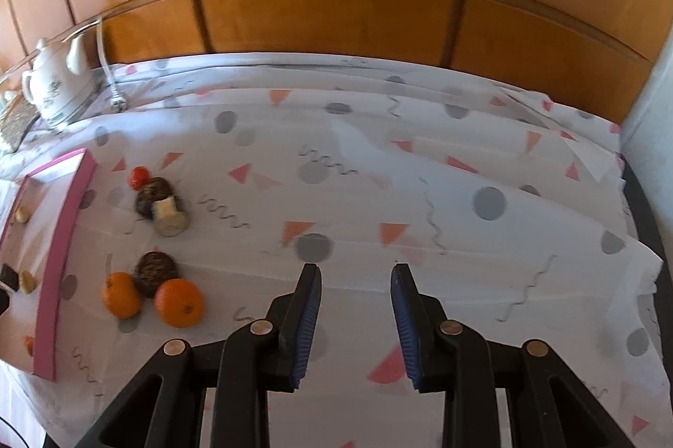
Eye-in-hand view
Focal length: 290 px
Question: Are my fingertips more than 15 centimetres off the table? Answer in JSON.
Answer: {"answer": false}

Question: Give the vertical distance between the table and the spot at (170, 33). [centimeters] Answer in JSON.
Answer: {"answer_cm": 8.0}

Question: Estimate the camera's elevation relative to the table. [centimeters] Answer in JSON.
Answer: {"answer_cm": 22.1}

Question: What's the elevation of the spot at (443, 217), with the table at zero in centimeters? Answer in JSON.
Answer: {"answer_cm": 0.0}

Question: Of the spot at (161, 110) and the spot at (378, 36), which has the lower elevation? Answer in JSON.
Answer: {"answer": "spot at (161, 110)"}

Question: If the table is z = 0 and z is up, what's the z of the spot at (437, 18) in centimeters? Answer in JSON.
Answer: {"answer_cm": 10.3}

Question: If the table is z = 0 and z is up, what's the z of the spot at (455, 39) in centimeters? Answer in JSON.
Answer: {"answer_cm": 7.6}

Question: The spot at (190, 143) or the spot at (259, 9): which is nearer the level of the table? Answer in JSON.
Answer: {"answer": "spot at (190, 143)"}

